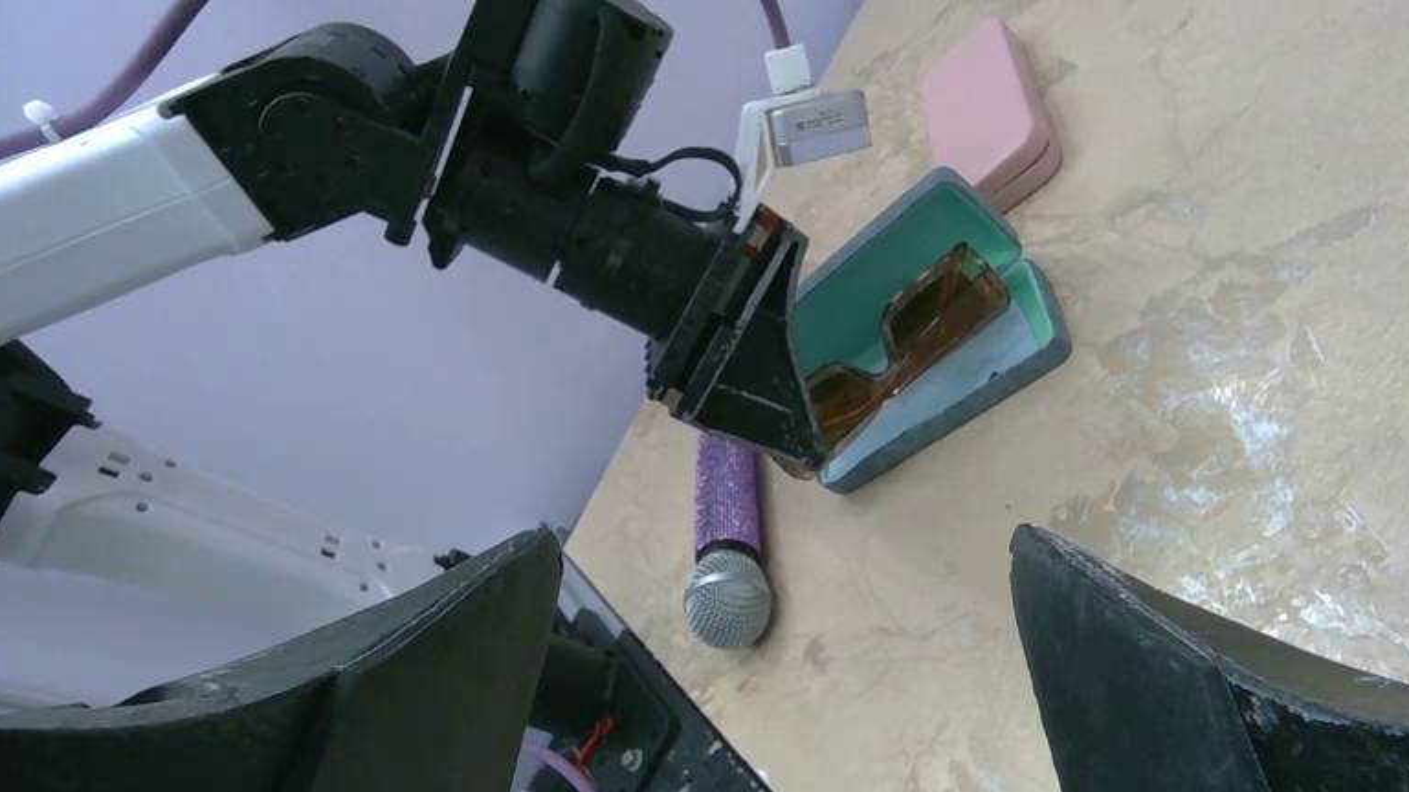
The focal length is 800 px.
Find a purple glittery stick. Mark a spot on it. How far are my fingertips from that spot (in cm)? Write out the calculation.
Where the fingertips would meet: at (775, 592), depth ≈ 14.8 cm
Purple glittery stick: at (723, 503), depth ≈ 50.0 cm
Ahead = object depth - fingertip depth = 50.0 - 14.8 = 35.2 cm
Right of the fingertips ≈ -3.7 cm
Down from the fingertips ≈ 0.6 cm
Total distance = √(ahead² + right² + down²) = √(35.2² + (-3.7)² + 0.6²) = 35.4 cm
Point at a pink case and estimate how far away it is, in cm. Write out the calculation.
Location: (989, 123)
Edges: (930, 140), (1042, 98)
Size in the image = √((1042 - 930)² + (140 - 98)²) = 120 px
Physical size ≈ 7.5 cm
Depth = focal length × physical size / size in the image = 800 × 7.5 / 120 = 50.0 cm
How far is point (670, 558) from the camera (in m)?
0.598
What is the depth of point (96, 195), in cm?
29.0
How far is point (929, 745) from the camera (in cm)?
34.8
